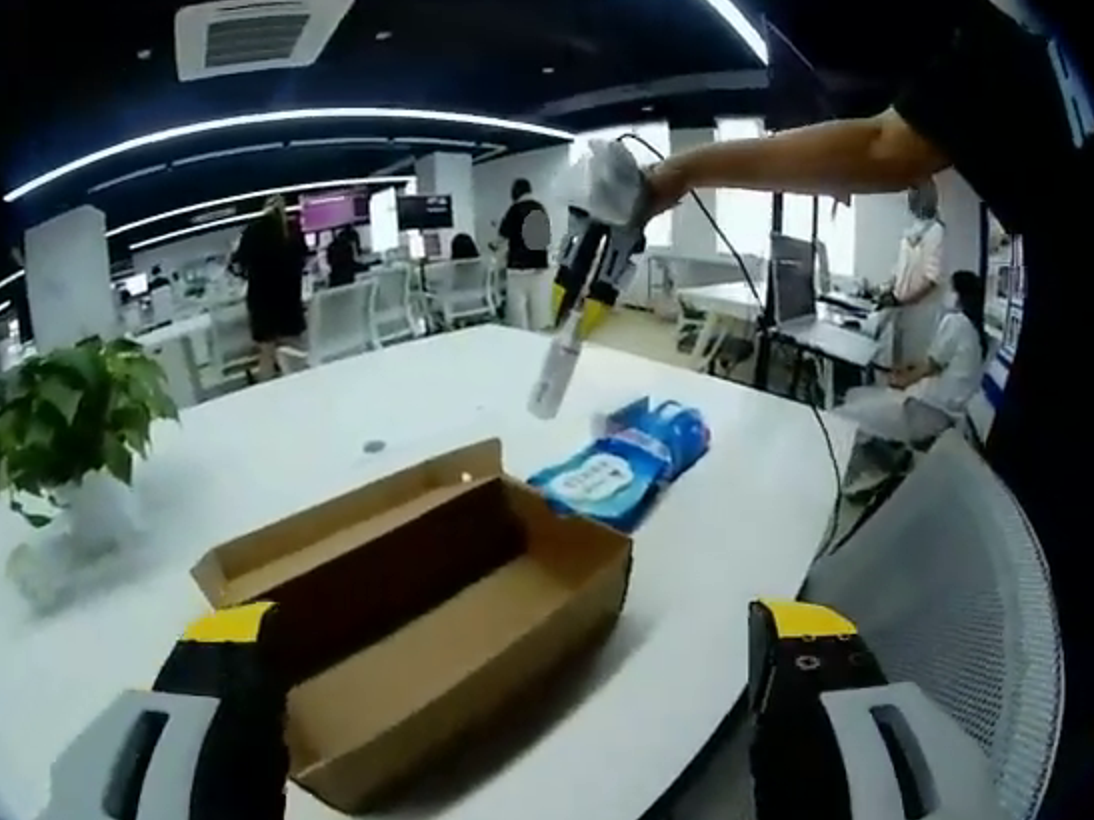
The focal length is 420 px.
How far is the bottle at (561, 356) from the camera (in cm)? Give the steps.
Actual size ≈ 12.1 cm
Edges: (539, 416), (579, 311)
Size in the image = √((579 − 539)² + (416 − 311)²) = 112 px
Distance from the camera = focal length × actual size ÷ size in the image = 420 × 12.1 ÷ 112 = 45.4 cm
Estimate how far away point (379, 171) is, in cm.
601.2
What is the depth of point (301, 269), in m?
2.410
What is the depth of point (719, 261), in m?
4.277
